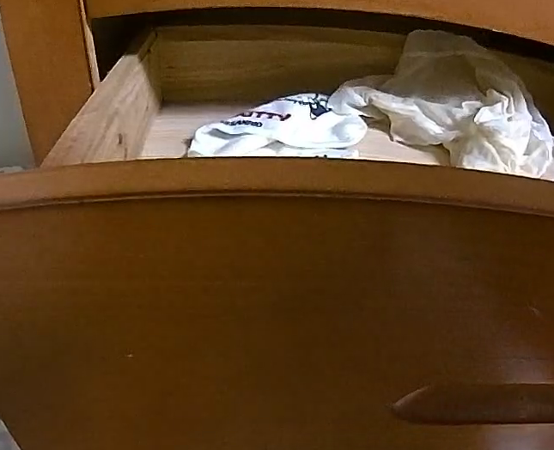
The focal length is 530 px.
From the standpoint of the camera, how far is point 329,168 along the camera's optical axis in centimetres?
12.1

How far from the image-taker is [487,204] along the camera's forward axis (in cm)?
11.7

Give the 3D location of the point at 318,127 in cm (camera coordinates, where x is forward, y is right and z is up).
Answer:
(35.3, 2.8, 6.7)

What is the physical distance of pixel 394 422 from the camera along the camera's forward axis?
16.2cm

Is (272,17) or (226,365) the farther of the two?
(272,17)

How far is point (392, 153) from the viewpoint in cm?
35.2

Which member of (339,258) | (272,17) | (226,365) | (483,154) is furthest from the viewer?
(272,17)

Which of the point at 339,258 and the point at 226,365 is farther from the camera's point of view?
the point at 226,365

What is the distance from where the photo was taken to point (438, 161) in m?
0.347

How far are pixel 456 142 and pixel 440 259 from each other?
0.785 feet

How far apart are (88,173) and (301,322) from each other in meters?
0.065

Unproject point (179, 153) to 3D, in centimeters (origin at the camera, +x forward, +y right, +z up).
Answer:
(34.1, -6.2, 4.8)

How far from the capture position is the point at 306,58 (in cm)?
39.9

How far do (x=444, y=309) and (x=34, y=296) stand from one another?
10.8 cm

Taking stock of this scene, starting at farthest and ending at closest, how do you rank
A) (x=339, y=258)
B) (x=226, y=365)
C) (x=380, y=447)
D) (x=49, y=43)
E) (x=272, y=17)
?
1. (x=272, y=17)
2. (x=49, y=43)
3. (x=380, y=447)
4. (x=226, y=365)
5. (x=339, y=258)

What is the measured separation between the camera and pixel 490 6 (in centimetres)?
27.4

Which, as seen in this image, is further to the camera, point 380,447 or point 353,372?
point 380,447

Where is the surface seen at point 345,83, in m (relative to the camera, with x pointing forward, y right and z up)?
(0.377, 0.051, 0.105)

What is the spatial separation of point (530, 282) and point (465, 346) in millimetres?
28

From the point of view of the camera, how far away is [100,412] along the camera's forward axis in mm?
156

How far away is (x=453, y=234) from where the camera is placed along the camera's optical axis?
121 mm

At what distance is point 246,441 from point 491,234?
0.347 feet

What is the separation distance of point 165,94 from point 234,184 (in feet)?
1.043
